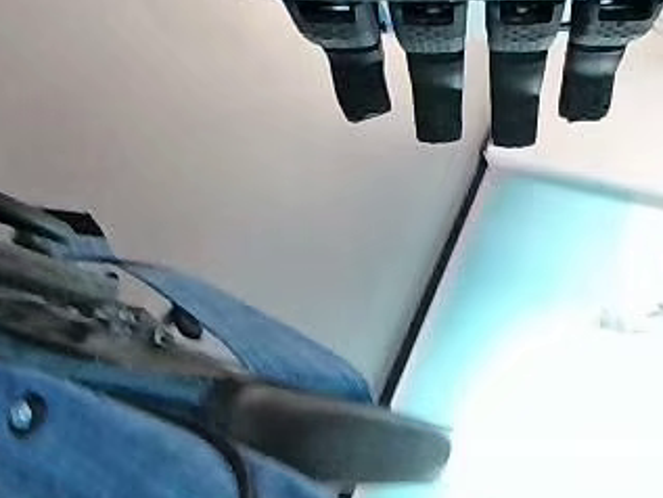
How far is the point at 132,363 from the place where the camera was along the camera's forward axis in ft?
0.588

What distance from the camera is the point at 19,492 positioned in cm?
22.5

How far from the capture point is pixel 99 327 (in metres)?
0.201

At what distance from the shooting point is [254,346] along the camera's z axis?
0.628 ft

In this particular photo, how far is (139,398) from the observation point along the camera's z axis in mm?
247

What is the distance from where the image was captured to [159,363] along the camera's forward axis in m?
0.172

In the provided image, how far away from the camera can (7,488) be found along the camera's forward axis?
22.8cm

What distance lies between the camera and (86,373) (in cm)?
24.6

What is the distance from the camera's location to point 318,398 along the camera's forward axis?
0.513 feet
